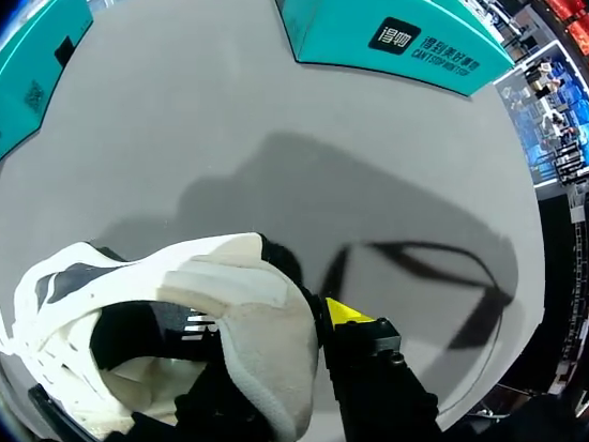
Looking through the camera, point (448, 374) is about 0.211 m away.
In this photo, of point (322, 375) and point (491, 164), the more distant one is point (491, 164).
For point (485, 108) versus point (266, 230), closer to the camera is point (266, 230).
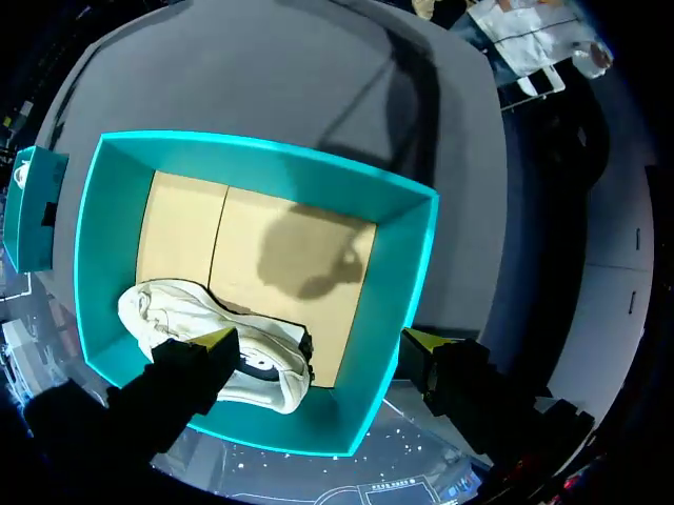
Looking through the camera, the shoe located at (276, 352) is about 0.214 m away.
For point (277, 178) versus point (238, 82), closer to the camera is point (277, 178).
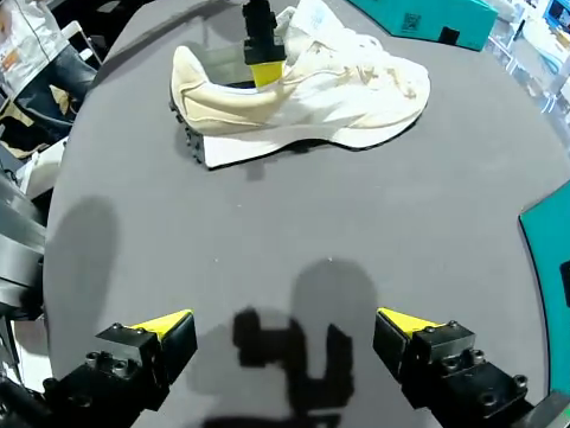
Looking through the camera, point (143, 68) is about 0.352 m away.
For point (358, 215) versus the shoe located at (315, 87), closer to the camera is the shoe located at (315, 87).
